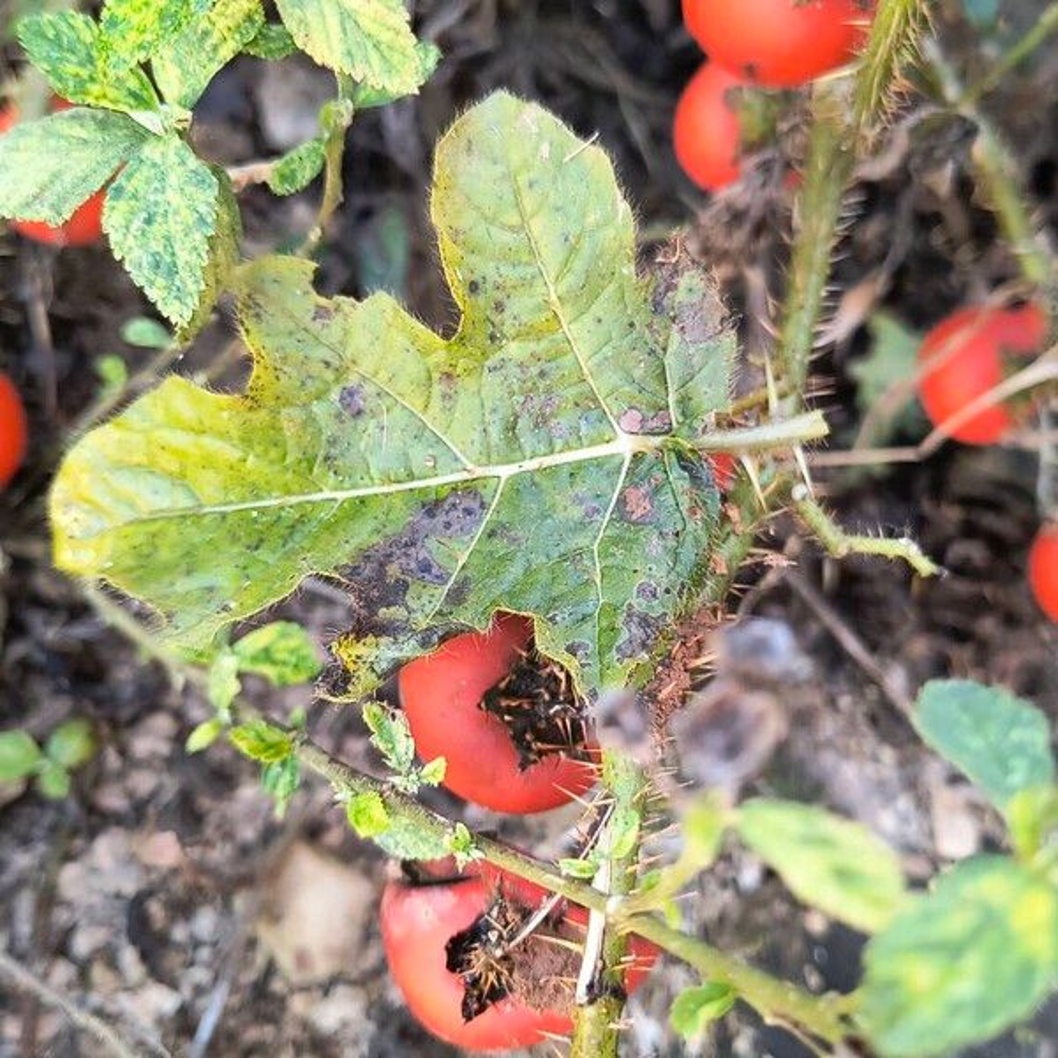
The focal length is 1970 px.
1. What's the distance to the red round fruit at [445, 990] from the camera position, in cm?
About 23.2 centimeters.
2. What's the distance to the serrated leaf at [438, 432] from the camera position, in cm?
About 22.5 centimeters.
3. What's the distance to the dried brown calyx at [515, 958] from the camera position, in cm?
About 22.6 centimeters.
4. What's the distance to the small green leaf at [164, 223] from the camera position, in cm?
About 21.5 centimeters.
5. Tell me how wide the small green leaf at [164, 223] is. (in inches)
The small green leaf at [164, 223]: about 0.5 inches.
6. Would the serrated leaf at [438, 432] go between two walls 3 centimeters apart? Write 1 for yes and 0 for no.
0
